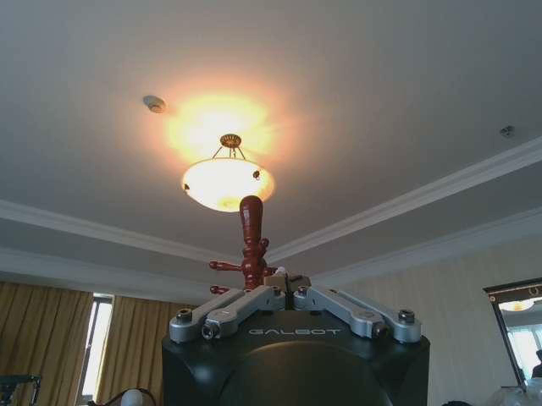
Q1. Judge whether the point at x=48, y=280 lies more than 30 feet away from the camera.
A1. no

Q2. Which object lies further away from the lens, the point at x=474, y=269 or the point at x=379, y=18? Answer in a sentence.
A2. Between the point at x=474, y=269 and the point at x=379, y=18, the one lying at greater depth is the point at x=474, y=269.

Q3. How far into the scene is the point at x=76, y=326, counting from the camera? Answer in a sentence.
A3. The camera sees the point at x=76, y=326 at a depth of 14.6 feet.

Q4. Quick one: depth of the point at x=525, y=71? Answer in a sentence.
A4. The point at x=525, y=71 appears at a camera distance of 5.9 feet.

Q5. How far does the camera sit from the point at x=345, y=237? Answer in a sentence.
A5. From the viewpoint of this photo, the point at x=345, y=237 is 11.6 feet away.

Q6. Depth to the point at x=390, y=233, please. Answer in a sentence.
A6. Measured from the camera, the point at x=390, y=233 is 11.4 feet away.

Q7. Let me check the distance from the point at x=525, y=71 to the point at x=474, y=269. Answer in a sentence.
A7. The distance from the point at x=525, y=71 to the point at x=474, y=269 is 7.2 feet.

